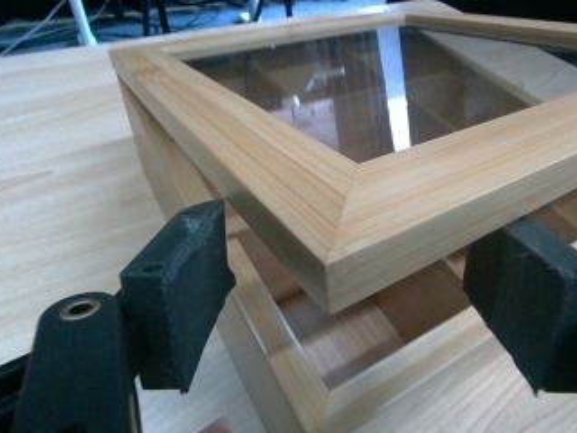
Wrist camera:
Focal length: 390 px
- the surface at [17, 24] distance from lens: 171.9 cm.
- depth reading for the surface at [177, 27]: 175.4 cm.
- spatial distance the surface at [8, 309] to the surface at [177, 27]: 181.2 cm.
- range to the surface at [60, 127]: 31.7 cm.
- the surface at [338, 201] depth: 7.9 cm.
